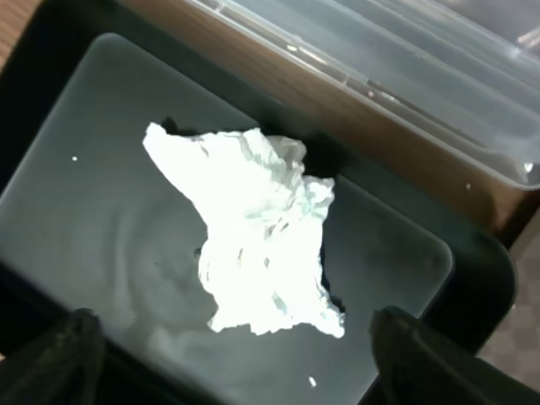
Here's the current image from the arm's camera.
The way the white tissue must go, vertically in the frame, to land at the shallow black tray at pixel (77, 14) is up.
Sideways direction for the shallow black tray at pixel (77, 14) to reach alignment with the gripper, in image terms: right.
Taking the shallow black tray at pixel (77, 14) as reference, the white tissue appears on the right side in the photo.
